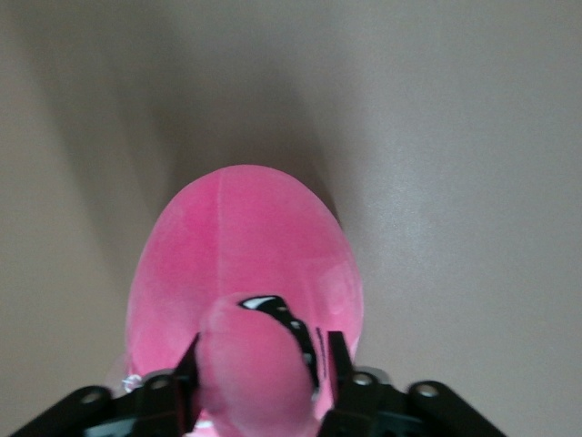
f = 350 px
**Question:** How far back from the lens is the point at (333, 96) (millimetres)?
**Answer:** 273 mm

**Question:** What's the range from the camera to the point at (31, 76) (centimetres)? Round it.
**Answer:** 30 cm

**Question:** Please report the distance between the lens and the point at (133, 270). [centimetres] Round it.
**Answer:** 33 cm

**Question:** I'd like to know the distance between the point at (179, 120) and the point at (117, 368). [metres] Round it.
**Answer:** 0.25 m

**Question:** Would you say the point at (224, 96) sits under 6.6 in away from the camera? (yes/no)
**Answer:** No

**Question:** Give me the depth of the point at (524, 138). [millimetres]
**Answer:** 260 mm

